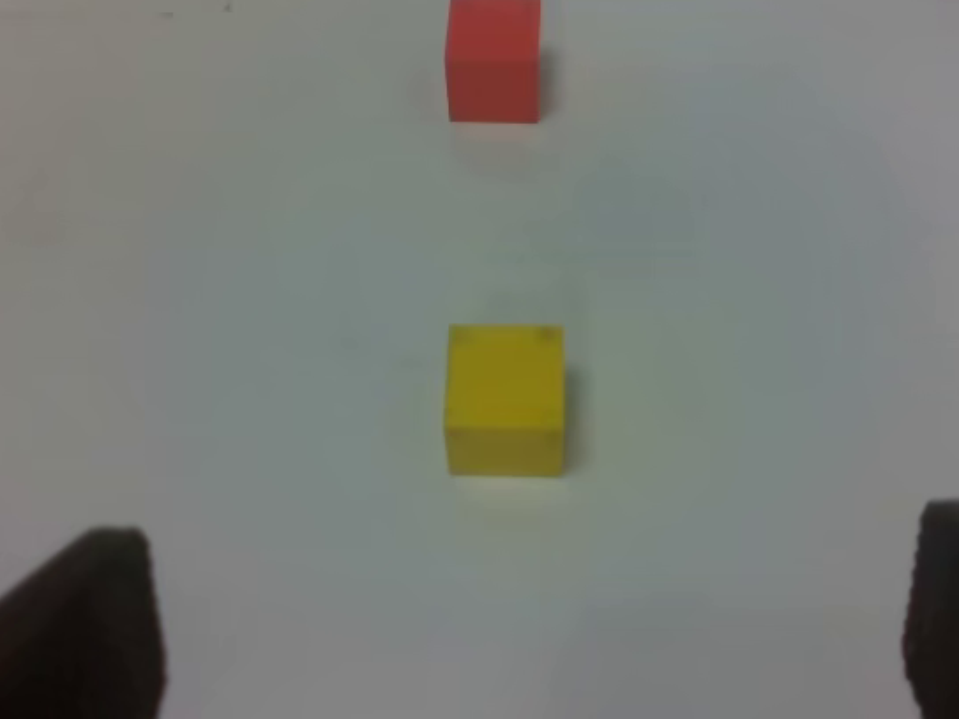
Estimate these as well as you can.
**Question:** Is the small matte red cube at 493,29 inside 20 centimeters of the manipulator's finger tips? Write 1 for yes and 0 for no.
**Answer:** 0

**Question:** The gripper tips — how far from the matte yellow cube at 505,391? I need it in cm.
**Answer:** 23.4 centimeters

